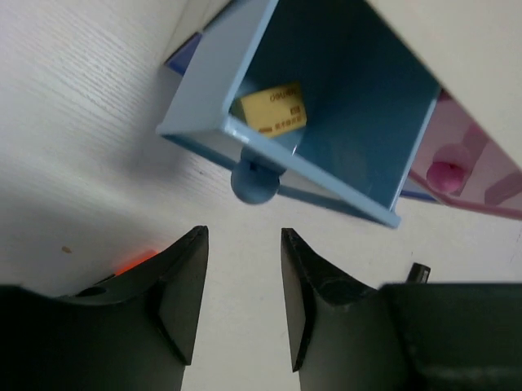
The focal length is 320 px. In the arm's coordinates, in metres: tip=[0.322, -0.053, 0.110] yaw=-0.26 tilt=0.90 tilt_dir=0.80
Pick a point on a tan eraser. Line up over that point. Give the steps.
Tan eraser: at (272, 110)
Where the gripper would land: (177, 205)
Error right in the picture ≈ 0.014 m
Error up in the picture ≈ 0.057 m
Picture right, in the arm's axes = (cos(yaw), sin(yaw)) = (cos(-0.26), sin(-0.26)) = (0.966, -0.257)
Picture up, in the arm's axes = (-sin(yaw), cos(yaw)) = (0.257, 0.966)
Move = error right · picture right + error up · picture up = 0.014 · (0.966, -0.257) + 0.057 · (0.257, 0.966) = (0.028, 0.051) m
Goal = tip + move = (0.322, -0.053) + (0.028, 0.051) = (0.350, -0.002) m
Length of the move = √(0.028² + 0.051²) = 0.058 m
Lined up to begin with (within 0.02 m)? 0.058 ≥ 0.02, so no
